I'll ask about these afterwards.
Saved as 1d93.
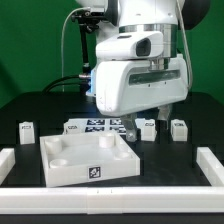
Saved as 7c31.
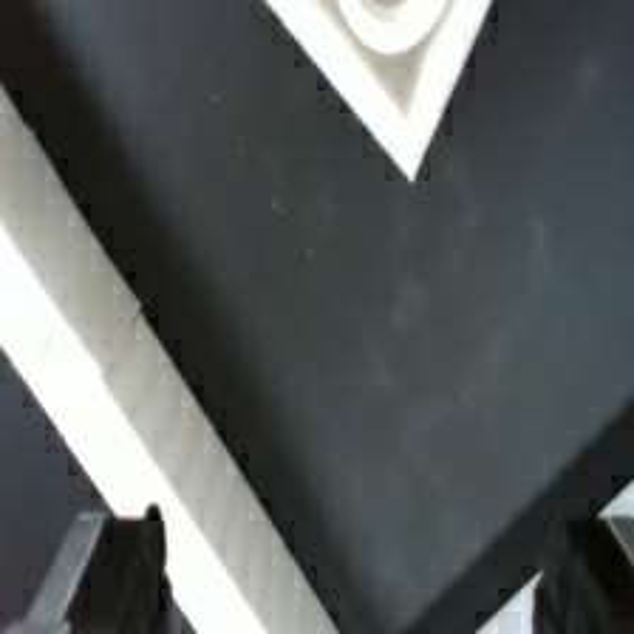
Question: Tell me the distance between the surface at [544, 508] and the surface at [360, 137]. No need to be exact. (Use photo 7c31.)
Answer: 108 mm

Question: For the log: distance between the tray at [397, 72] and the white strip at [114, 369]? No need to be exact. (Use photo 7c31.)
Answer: 104 mm

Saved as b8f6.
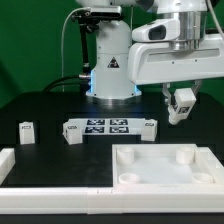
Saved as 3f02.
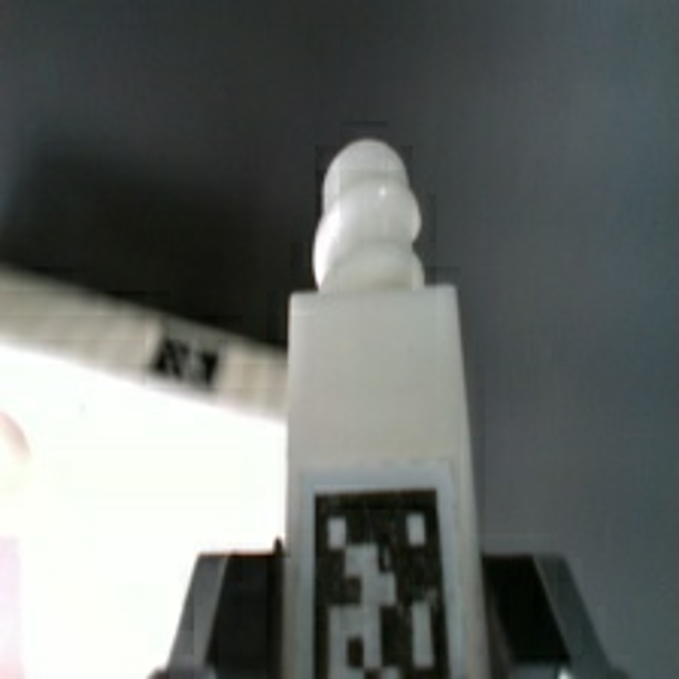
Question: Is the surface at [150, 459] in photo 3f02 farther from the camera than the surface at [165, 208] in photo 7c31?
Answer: yes

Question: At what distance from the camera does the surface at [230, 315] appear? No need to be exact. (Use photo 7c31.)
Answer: 165 mm

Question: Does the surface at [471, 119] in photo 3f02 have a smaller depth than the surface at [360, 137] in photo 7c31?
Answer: no

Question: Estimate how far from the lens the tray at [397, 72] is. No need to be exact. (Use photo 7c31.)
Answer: 119 mm

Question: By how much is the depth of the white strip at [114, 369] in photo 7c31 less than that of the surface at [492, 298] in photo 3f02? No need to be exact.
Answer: 39 mm

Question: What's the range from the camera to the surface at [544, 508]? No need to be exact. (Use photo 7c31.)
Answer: 173 mm

